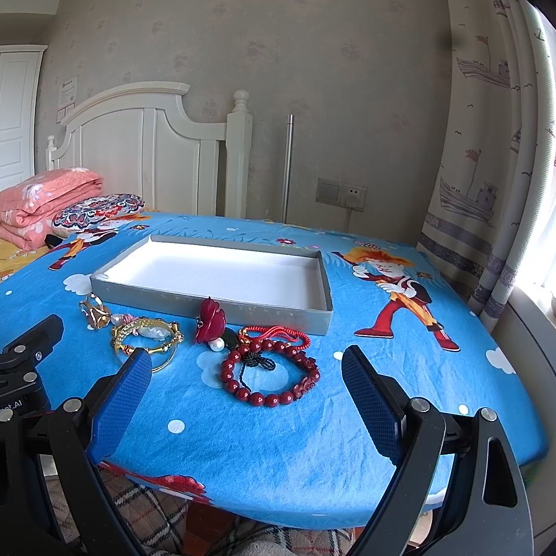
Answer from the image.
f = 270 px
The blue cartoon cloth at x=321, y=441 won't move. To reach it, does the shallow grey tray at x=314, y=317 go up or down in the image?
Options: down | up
down
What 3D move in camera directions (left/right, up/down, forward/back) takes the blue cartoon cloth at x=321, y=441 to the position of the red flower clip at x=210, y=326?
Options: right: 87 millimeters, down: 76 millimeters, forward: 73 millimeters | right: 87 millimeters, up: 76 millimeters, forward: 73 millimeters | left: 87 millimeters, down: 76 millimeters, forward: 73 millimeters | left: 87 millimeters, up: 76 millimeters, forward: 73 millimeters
left: 87 millimeters, up: 76 millimeters, forward: 73 millimeters
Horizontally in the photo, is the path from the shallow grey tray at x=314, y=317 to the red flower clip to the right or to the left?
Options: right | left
left
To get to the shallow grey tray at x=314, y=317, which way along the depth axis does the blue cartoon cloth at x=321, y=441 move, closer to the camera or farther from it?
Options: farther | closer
farther
